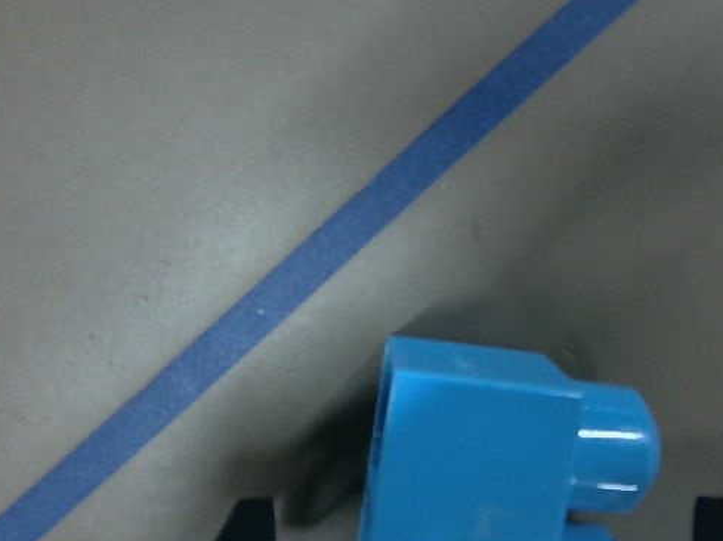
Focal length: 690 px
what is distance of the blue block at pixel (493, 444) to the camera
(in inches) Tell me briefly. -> The camera is 5.1 in from the blue block at pixel (493, 444).
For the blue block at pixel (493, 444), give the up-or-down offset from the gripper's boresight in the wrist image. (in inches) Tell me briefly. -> I'd say 1.0 in up.
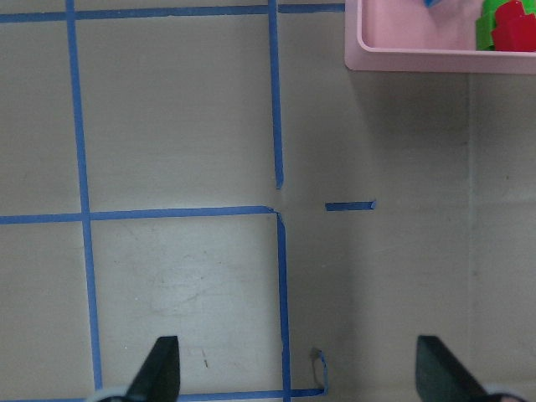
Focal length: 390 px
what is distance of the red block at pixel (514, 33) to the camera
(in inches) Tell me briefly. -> The camera is 16.4 in from the red block at pixel (514, 33).
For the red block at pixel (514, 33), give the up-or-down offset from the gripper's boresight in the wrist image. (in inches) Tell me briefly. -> I'd say 8.2 in up.
